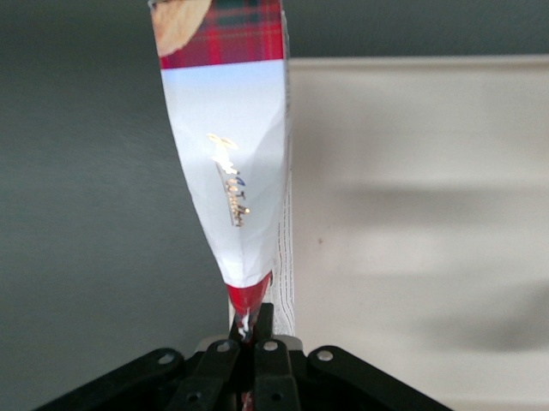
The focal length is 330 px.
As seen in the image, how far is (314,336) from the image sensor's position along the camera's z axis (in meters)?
0.268

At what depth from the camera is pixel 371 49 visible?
0.240 meters

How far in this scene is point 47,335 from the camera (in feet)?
0.930

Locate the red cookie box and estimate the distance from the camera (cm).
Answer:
[236,171], 9.6 cm

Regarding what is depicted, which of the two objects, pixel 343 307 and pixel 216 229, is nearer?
pixel 216 229

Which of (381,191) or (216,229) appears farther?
(381,191)

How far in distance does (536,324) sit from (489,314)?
37 millimetres

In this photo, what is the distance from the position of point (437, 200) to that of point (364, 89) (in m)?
0.099

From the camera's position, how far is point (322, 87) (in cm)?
24.4

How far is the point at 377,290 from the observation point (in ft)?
0.855

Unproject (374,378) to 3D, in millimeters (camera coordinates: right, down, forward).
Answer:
(28, 49, 96)

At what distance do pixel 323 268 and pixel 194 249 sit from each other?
0.104 meters

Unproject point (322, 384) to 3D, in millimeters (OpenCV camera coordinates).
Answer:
(14, 54, 103)

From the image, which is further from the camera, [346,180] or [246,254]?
[346,180]

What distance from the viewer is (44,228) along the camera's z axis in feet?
0.888

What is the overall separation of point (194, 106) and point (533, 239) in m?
0.274

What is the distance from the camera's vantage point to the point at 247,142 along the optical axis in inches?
3.67

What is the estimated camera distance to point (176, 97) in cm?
9.0
